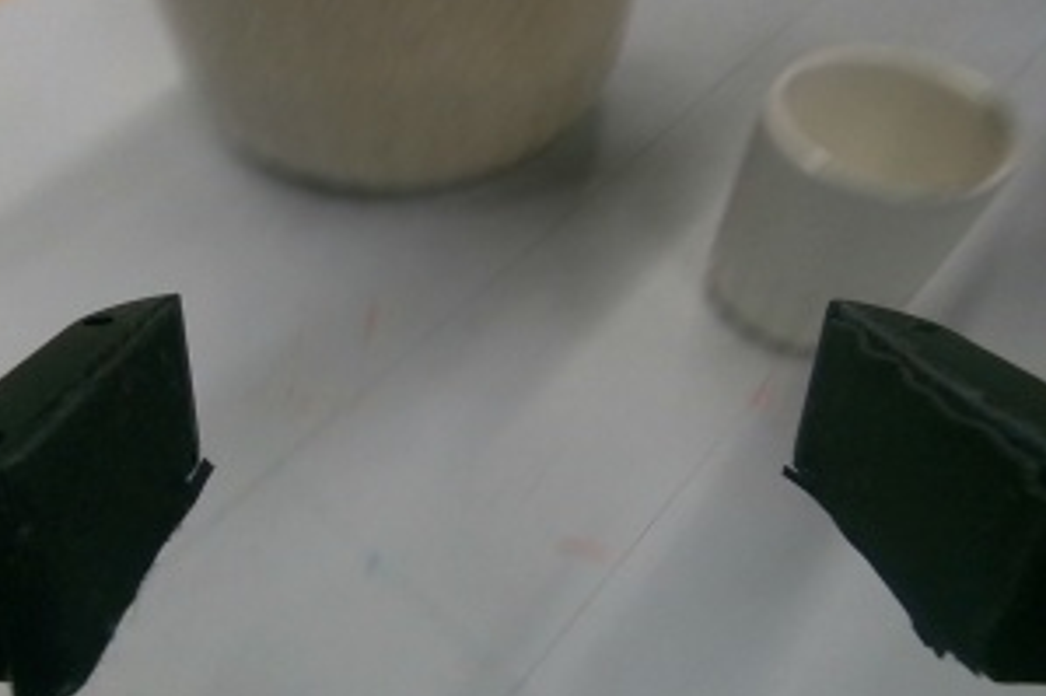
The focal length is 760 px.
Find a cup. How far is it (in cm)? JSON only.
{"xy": [883, 197], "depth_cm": 18.6}
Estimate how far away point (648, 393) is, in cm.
23.7
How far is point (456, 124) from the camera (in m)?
0.242
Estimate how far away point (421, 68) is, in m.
0.223
